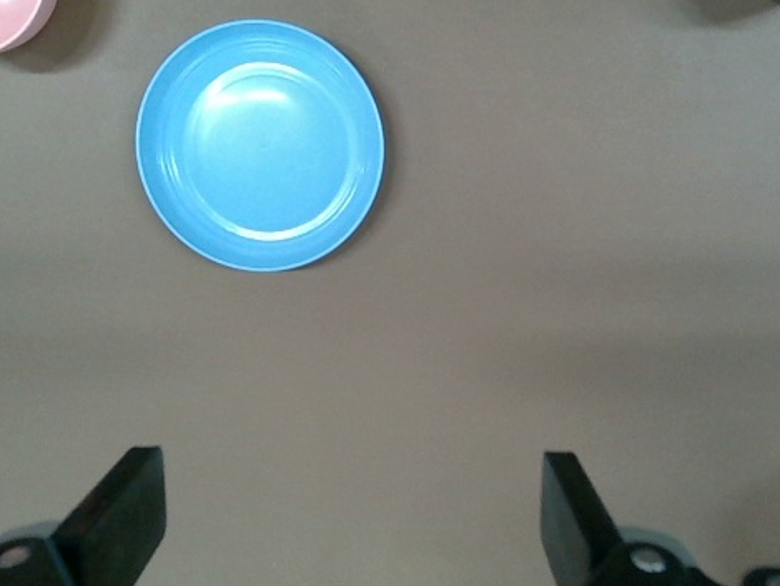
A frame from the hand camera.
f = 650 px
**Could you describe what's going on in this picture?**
A round, shiny blue plate lies on a plain greyish-brown surface. Two black gripper fingers reach in from the bottom corners, and part of a pink object peeks in at the top left corner.

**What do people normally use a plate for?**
A plate is normally used for serving and eating food.

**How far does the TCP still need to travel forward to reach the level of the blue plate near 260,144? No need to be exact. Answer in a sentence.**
To be level with the blue plate near 260,144, the gripper must still advance 38 centimetres.

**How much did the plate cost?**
I can't tell the plate's price from the photo.

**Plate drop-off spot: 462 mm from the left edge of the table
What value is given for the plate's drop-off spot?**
The drop-off spot is given as 462 mm from the left edge of the table.

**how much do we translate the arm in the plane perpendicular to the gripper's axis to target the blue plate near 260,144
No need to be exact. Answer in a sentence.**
In the wrist camera view, aligning the jaws with the blue plate near 260,144 takes a move of 10 centimetres left and 9 centimetres up.

